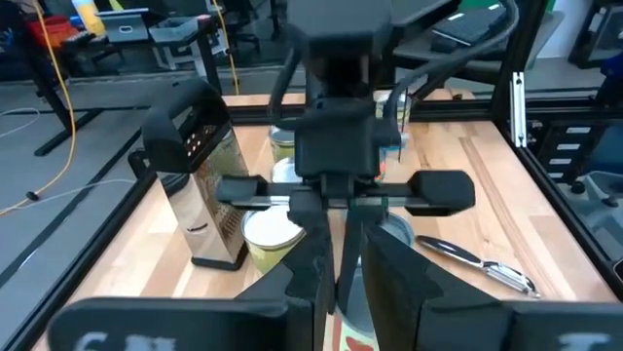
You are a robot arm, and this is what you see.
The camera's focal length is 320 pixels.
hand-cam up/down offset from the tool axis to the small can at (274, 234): 10 cm down
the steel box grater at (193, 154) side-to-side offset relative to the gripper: 15 cm to the left
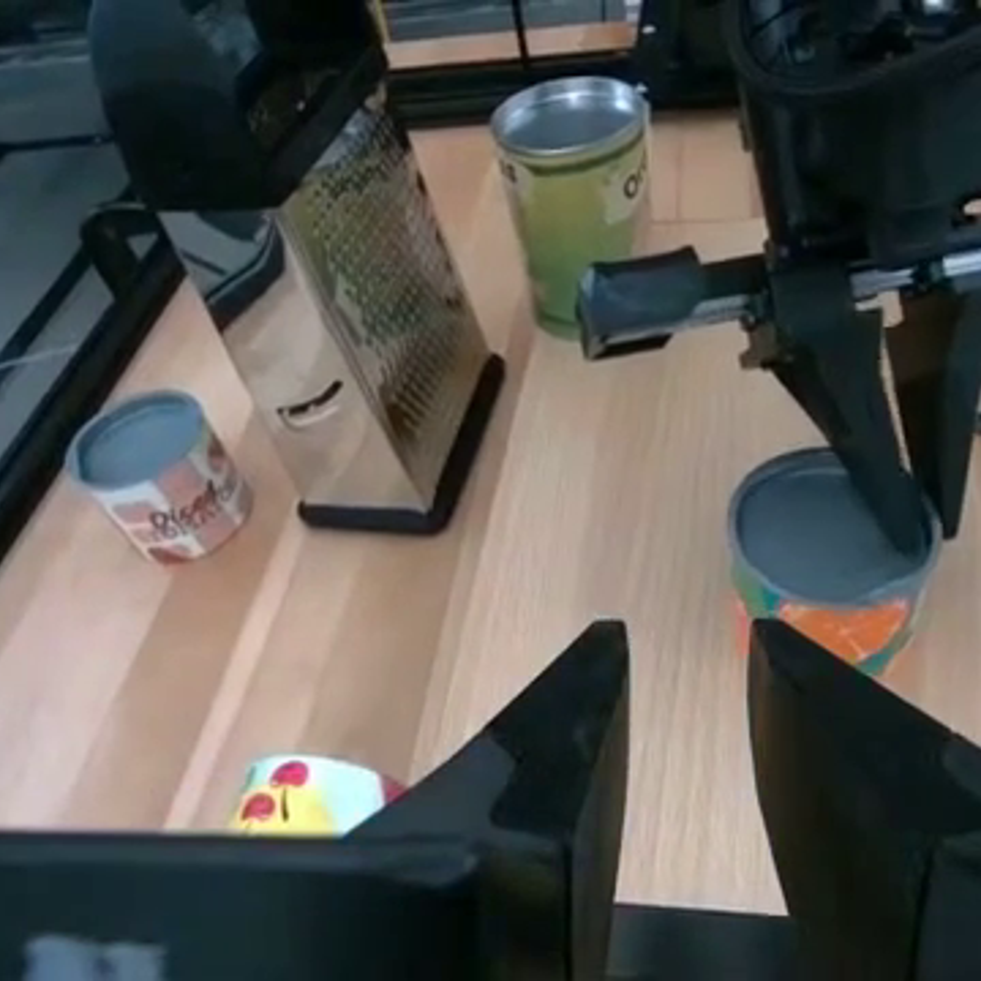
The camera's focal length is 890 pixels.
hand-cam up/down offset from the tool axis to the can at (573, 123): 8 cm up
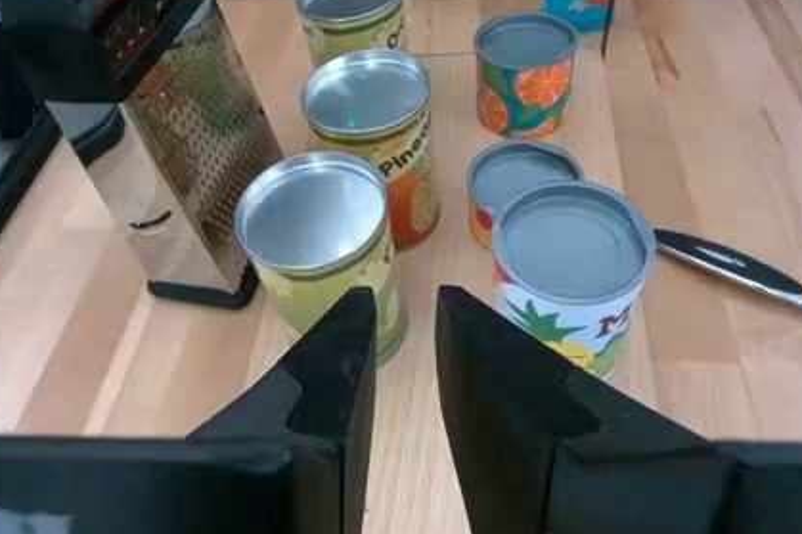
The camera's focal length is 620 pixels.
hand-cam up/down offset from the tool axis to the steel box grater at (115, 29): 3 cm up
